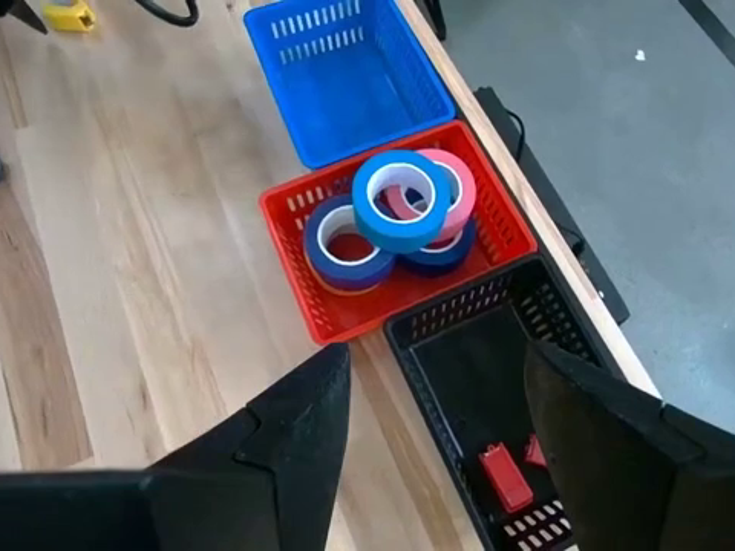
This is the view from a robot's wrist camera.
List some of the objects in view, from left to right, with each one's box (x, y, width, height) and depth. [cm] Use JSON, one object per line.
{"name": "blue plastic basket", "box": [245, 0, 210, 168], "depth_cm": 42.5}
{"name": "red plastic basket", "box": [260, 122, 277, 222], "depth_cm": 34.1}
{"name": "blue tape roll", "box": [303, 194, 92, 97], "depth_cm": 33.0}
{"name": "blue tape roll", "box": [352, 150, 100, 104], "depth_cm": 31.4}
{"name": "pink tape roll", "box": [386, 148, 90, 94], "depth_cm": 33.6}
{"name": "black plastic basket", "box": [386, 256, 217, 295], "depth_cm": 34.4}
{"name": "blue tape roll", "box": [398, 219, 78, 58], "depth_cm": 34.6}
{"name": "red plastic block", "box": [479, 442, 54, 71], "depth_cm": 29.8}

